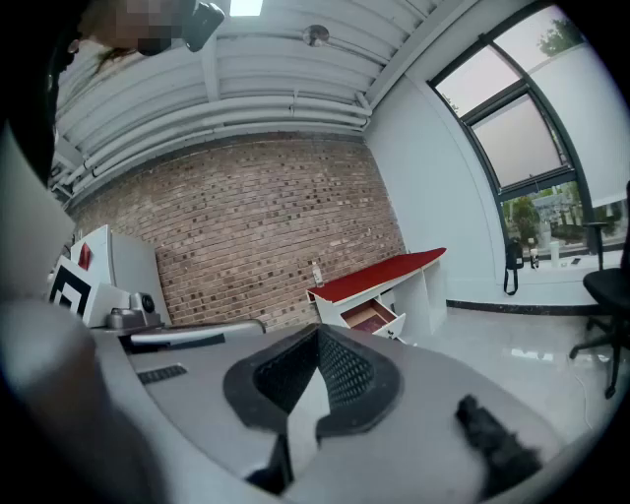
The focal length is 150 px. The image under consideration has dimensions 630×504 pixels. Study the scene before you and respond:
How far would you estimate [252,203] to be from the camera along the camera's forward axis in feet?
4.219

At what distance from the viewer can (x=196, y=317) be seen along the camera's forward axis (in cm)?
101.5

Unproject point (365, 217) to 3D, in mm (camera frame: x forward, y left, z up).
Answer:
(1667, -553, 407)

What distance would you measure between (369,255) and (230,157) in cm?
183.9

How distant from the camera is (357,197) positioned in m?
1.667

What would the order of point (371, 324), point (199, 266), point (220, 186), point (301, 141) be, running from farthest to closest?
point (301, 141)
point (220, 186)
point (199, 266)
point (371, 324)

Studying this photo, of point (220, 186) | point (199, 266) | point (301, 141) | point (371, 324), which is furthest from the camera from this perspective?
point (301, 141)

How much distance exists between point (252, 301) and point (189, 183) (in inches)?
51.00

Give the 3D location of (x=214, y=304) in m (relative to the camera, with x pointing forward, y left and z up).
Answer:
(1.085, 0.894, -0.454)

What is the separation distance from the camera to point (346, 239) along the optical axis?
1551 millimetres

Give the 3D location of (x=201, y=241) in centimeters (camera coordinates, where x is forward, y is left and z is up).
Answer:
(110.7, 102.7, 9.0)

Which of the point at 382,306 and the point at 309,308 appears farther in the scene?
the point at 309,308

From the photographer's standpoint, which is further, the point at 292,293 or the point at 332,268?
the point at 332,268

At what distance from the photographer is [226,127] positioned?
1120 millimetres

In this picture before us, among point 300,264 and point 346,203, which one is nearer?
point 300,264

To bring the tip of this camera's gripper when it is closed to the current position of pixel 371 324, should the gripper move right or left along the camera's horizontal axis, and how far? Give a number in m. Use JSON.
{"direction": "right", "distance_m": 0.340}

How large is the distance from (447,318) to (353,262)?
1.231m

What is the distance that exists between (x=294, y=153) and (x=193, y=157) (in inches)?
43.63

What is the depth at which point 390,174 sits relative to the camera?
171.5 cm

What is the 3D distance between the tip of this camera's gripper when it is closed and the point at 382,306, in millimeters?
948

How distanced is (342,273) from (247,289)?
0.909m

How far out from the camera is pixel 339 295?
0.876m

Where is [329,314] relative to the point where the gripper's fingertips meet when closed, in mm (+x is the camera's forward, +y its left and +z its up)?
(869, -82, -379)

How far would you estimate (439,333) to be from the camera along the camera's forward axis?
110.3 cm

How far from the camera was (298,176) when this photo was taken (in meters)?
1.462

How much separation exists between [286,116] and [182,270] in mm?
1831

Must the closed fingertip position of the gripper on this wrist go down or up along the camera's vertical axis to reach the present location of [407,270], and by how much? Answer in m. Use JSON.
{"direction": "down", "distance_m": 0.081}
